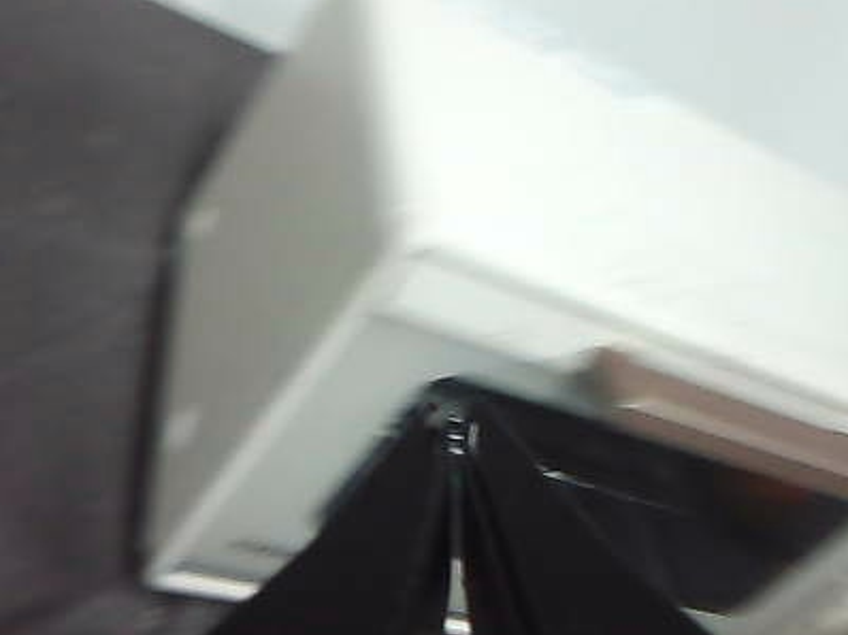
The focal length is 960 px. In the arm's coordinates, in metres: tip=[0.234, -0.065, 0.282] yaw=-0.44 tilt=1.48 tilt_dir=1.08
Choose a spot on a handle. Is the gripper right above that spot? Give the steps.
Handle: pixel (729, 422)
Where the gripper would land: below the image
Offset right in the image: about 0.135 m
Offset up in the image: about 0.146 m
Image right, in the arm's axes = (cos(yaw), sin(yaw)) = (cos(-0.44), sin(-0.44)) = (0.905, -0.426)
Image up, in the arm's axes = (-sin(yaw), cos(yaw)) = (0.426, 0.905)
Move = offset right * image right + offset up * image up = 0.135 * (0.905, -0.426) + 0.146 * (0.426, 0.905) = (0.184, 0.075) m
New position = tip + move = (0.234, -0.065) + (0.184, 0.075) = (0.418, 0.010) m
Length of the move = sqrt(0.184^2 + 0.075^2) = 0.199 m
Lined up (within 0.02 m)? 0.199 >= 0.02, so no
